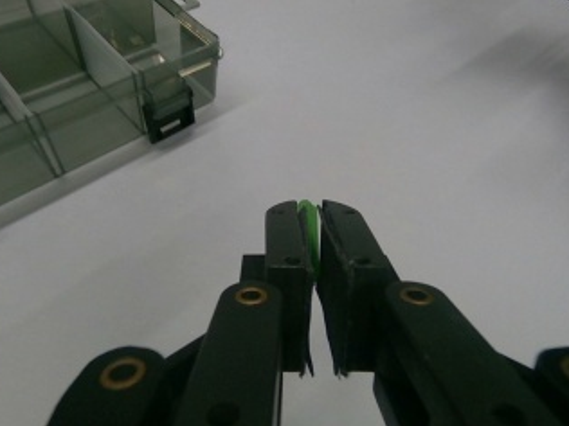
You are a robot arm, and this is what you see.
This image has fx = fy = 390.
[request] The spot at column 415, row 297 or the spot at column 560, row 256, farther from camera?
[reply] The spot at column 560, row 256 is farther.
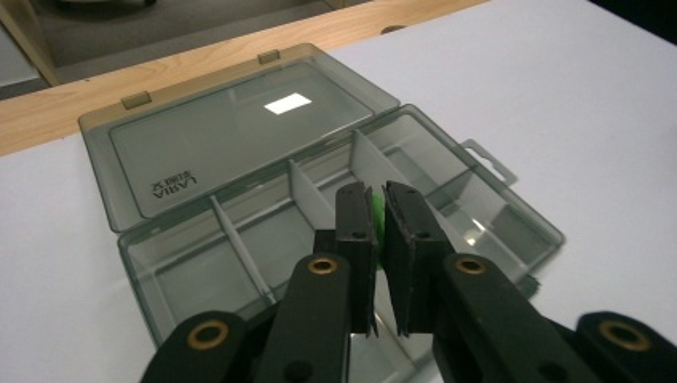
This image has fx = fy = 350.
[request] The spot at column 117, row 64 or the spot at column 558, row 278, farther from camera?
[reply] The spot at column 117, row 64 is farther.
